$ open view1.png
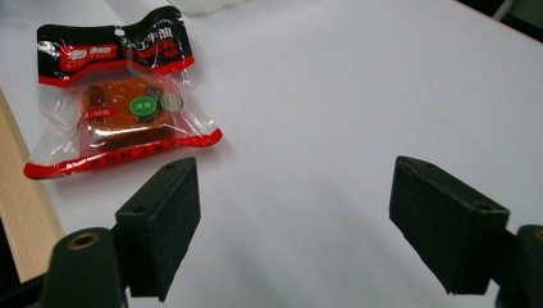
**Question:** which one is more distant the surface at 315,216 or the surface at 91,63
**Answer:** The surface at 91,63.

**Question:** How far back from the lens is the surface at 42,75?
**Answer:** 20.4 centimetres.

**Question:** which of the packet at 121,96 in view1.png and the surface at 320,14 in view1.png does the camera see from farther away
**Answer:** The surface at 320,14 in view1.png.

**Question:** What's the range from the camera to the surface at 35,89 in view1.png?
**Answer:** 21.9 centimetres.

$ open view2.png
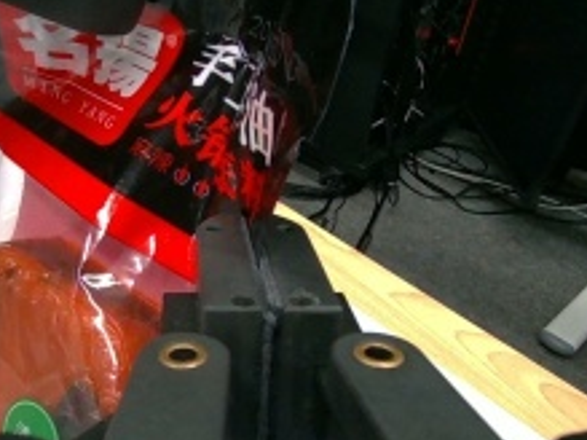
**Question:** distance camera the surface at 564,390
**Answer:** 32.8 centimetres.

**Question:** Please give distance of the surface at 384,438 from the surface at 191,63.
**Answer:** 7.1 centimetres.

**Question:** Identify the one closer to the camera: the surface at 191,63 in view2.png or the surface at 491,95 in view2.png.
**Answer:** The surface at 191,63 in view2.png.

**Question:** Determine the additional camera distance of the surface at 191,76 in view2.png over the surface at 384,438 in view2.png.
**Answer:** 4.5 centimetres.

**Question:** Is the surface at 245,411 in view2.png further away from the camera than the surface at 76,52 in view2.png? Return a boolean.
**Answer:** False

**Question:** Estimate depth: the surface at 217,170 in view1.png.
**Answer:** 19.5 centimetres.

